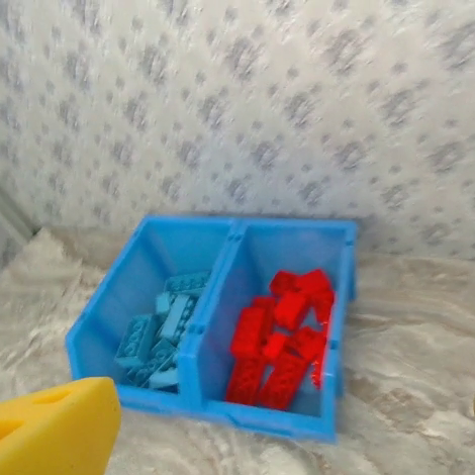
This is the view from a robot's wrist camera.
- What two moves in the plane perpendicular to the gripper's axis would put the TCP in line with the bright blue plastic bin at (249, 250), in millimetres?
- To line the gripper up with the bright blue plastic bin at (249, 250) in its own frame, it should move 57mm left and 162mm down.
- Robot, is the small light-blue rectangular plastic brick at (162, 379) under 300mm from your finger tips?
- No
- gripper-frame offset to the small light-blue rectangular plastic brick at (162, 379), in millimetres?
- The hand-frame displacement from the fingertips to the small light-blue rectangular plastic brick at (162, 379) is 155mm left, 275mm down and 285mm forward.
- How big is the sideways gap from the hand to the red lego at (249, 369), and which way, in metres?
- The lateral offset of the red lego at (249, 369) from the gripper fingertips is 0.052m left.
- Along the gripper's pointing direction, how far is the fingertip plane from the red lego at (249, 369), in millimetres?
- The fingertips would draw level with the red lego at (249, 369) after a forward move of 295mm.
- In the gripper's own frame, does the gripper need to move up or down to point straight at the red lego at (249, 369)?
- In gripper coordinates, pointing straight at the red lego at (249, 369) requires the gripper to move down.
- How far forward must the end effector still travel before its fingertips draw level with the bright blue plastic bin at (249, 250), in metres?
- The along-axis distance from the fingertips to the bright blue plastic bin at (249, 250) works out to 0.405m.
